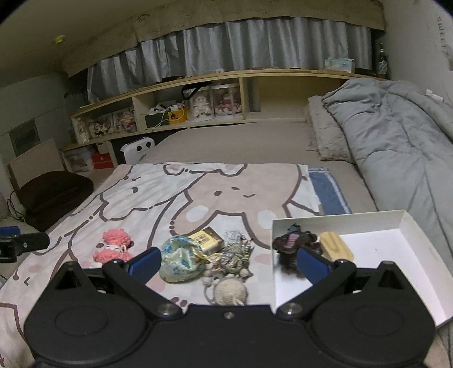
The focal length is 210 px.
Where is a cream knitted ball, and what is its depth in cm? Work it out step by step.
Location: (231, 293)
Opposite edges: (213, 291), (247, 291)
Apparent size = 247 - 213 = 34 px
True size: about 4.8 cm
Distance from the camera = focal length * true size / apparent size = 210 * 4.8 / 34 = 29.6 cm
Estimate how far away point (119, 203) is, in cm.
56.7
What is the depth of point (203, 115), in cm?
123.9
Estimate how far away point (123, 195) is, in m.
0.607
